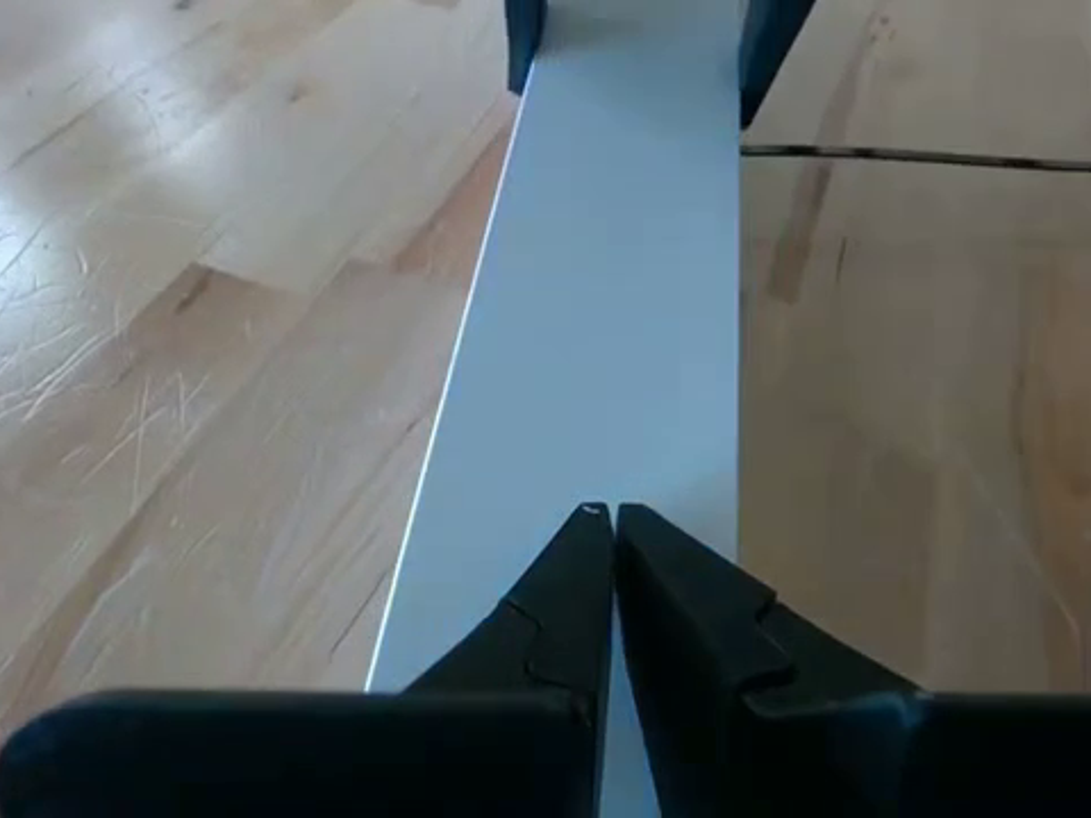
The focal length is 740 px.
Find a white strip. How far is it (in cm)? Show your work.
Position in the image: (587, 412)
Opposite edges: (465, 320), (735, 393)
Size in pixels = √((735 − 465)² + (393 − 320)²) = 280 px
Physical size ≈ 5.0 cm
Distance = focal length × physical size ÷ size in pixels = 740 × 5.0 ÷ 280 = 13.2 cm
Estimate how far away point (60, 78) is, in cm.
29.3
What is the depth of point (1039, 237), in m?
0.244
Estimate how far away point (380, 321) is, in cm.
21.6
